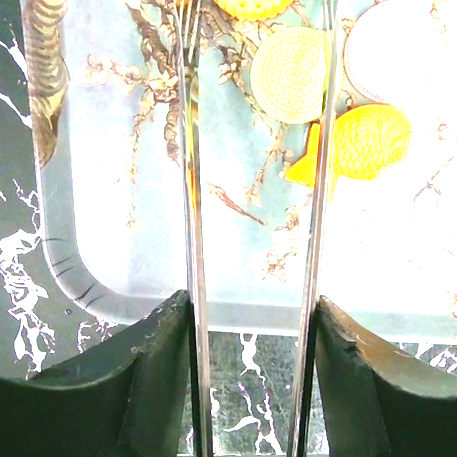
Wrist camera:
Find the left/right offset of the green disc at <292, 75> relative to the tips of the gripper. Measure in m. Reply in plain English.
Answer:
Should be 0.017m to the right.
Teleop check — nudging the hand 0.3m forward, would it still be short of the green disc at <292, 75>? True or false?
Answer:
false
